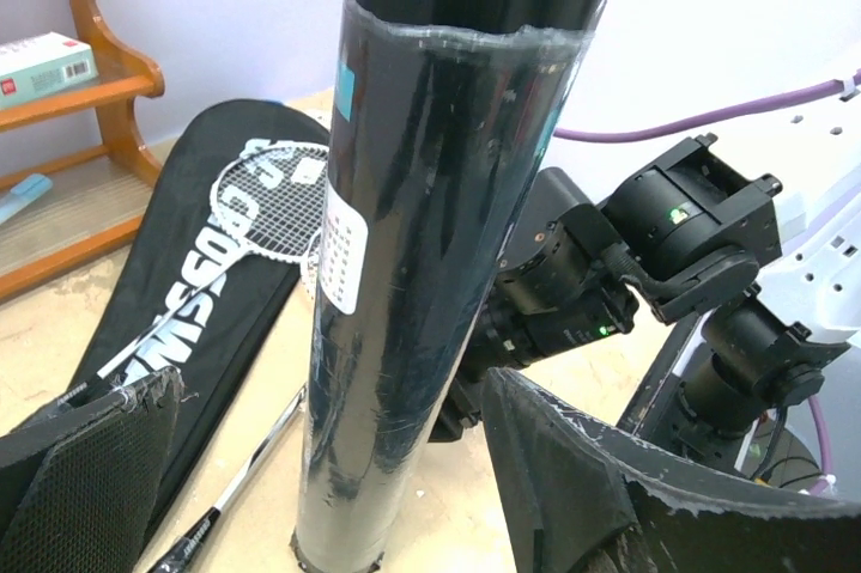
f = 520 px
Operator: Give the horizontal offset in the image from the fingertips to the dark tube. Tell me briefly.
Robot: Roughly 28 mm right for the dark tube.
